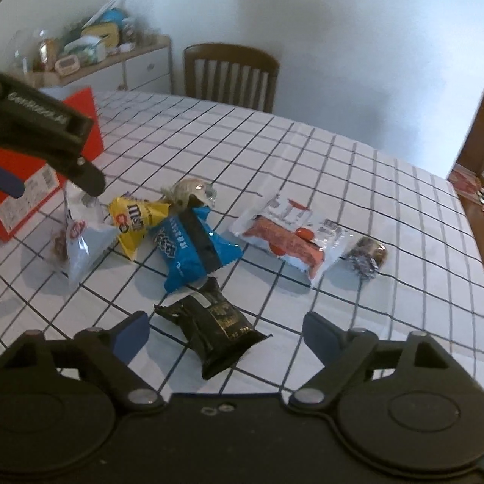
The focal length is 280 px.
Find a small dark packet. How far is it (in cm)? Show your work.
Position in the image: (217, 331)
Edge pixels: (189, 294), (237, 360)
Span in pixels = √((237 - 189)² + (360 - 294)²) = 82 px
Real span ≈ 5.5 cm
Depth = focal length · real span / span in pixels = 280 · 5.5 / 82 = 18.8 cm
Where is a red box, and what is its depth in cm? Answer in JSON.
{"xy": [2, 214], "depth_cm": 23.2}
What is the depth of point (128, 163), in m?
0.344
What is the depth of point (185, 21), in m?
0.849
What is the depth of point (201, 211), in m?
0.246
